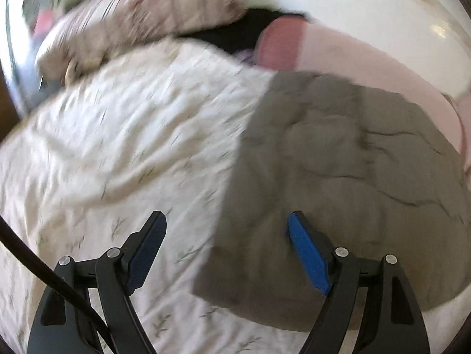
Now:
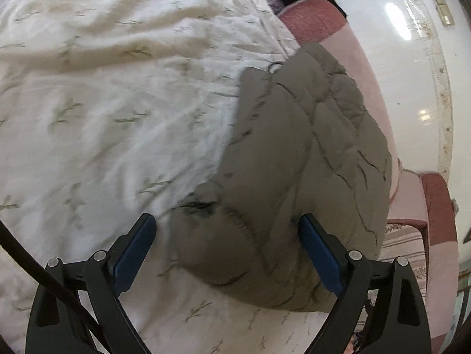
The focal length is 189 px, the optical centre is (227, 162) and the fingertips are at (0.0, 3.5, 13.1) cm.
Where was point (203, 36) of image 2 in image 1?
[193, 134]
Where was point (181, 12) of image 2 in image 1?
[169, 125]
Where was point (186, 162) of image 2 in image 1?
[208, 232]
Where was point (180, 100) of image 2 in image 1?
[191, 191]
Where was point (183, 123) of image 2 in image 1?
[198, 207]
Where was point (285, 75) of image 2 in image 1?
[251, 126]
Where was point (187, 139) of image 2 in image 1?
[205, 216]
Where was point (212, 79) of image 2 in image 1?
[215, 162]
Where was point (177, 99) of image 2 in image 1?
[188, 192]
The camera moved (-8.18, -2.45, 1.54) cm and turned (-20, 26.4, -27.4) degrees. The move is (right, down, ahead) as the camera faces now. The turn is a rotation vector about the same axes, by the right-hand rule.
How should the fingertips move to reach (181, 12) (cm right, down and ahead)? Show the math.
In image 1: (169, 125)
Lens distortion: too large to triangulate
Depth ≈ 16.3 cm
Right of the camera ≈ -5.4 cm
Down from the camera ≈ -17.5 cm
Offset = (right, down, depth) − fingertips = (-5.4, -17.5, 16.3) − (0.0, 3.5, 13.1) = (-5.4, -21.0, 3.2) cm
Would the fingertips close on that exact spot? no
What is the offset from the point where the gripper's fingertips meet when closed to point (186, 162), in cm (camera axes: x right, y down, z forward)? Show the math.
In image 1: (208, 232)
Lens distortion: small
Without the rotation = (208, 232) rotated by (20, -26.4, 27.4) degrees = (95, 129)
Shift in x = 95 − 186 = -91 px
Pixels from centre = 95 − 227 = -132 px
Depth = (focal length × move right − pixels from centre × move ahead) / shift = (189 × (-8.18) − (-132) × 1.54) / (-91) = (-1546.02 − (-203.28)) / (-91) = -1342.74 / (-91) = 14.8 cm
Right of the camera = (x − centre x) × depth / focal length = (186 − 227) × 14.8 / 189 = -3.2 cm
Down from the camera = (y − centre y) × depth / focal length = (162 − 162) × 14.8 / 189 = 0.0 cm
Offset = (right, down, depth) − fingertips = (-3.2, 0.0, 14.8) − (0.0, 3.5, 13.1) = (-3.2, -3.5, 1.7) cm
Would the fingertips close on that exact spot? no
